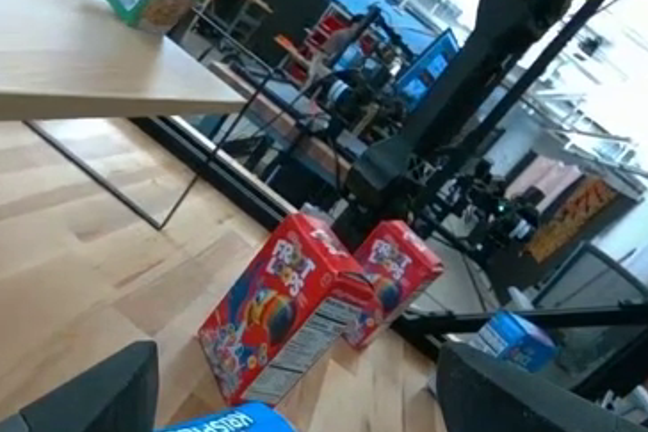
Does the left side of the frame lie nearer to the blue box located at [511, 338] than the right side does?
No.
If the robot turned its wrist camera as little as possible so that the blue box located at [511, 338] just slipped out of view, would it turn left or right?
Left.
